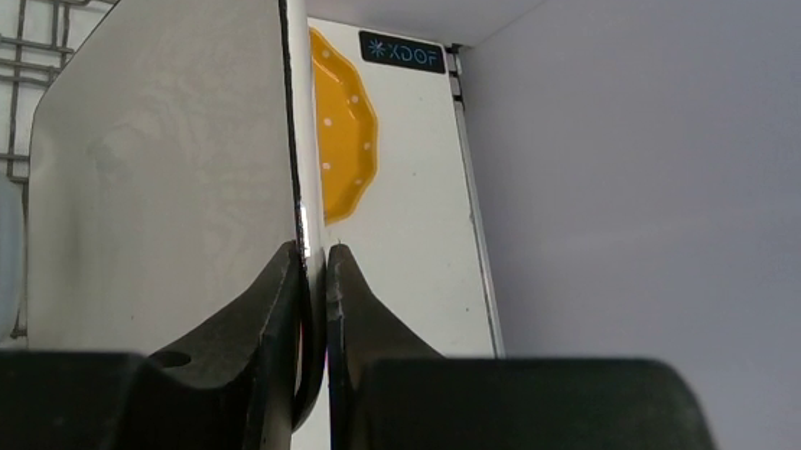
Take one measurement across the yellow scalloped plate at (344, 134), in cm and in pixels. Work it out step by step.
Real span ≈ 14.7 cm
Edges: (341, 53), (354, 211)
Span in pixels = √((354 - 341)² + (211 - 53)²) = 159 px
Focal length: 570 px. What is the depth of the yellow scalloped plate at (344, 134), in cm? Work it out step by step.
Depth = focal length × real span / span in pixels = 570 × 14.7 / 159 = 52.7 cm
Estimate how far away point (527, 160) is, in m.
0.585
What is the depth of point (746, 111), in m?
0.419
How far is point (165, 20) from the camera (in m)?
0.202
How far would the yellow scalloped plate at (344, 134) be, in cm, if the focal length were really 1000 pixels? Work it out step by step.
Depth = focal length × real span / span in pixels = 1000 × 14.7 / 159 = 92.5 cm
